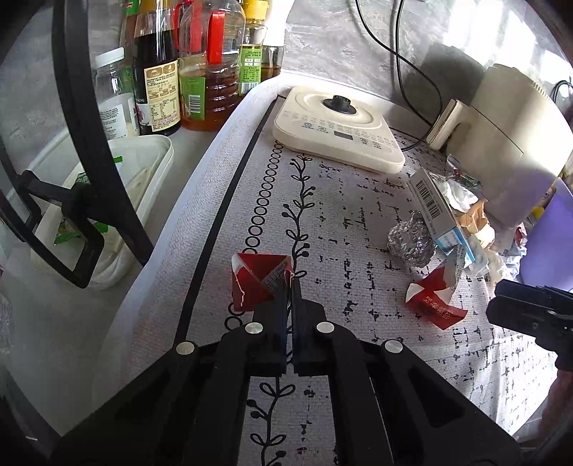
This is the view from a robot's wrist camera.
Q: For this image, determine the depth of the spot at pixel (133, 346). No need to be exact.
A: Roughly 10 centimetres.
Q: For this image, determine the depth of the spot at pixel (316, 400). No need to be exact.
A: Roughly 10 centimetres.
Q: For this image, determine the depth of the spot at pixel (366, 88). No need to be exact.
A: Roughly 35 centimetres.
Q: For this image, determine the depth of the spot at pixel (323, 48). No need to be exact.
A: Roughly 30 centimetres.
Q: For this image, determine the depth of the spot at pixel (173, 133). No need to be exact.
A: Roughly 25 centimetres.
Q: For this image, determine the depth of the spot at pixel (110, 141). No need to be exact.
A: Roughly 19 centimetres.
